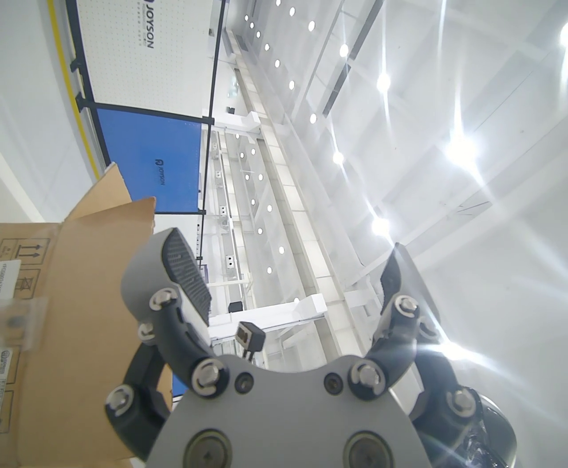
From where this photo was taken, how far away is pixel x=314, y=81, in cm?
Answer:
Around 682.1 cm
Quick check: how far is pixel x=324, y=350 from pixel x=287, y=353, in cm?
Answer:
Around 164.8 cm
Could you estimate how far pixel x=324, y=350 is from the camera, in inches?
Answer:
Around 256.1 in
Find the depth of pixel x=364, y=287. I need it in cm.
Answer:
Around 658.9 cm
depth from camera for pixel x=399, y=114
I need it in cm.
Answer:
Around 463.8 cm
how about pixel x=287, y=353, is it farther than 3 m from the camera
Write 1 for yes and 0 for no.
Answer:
1
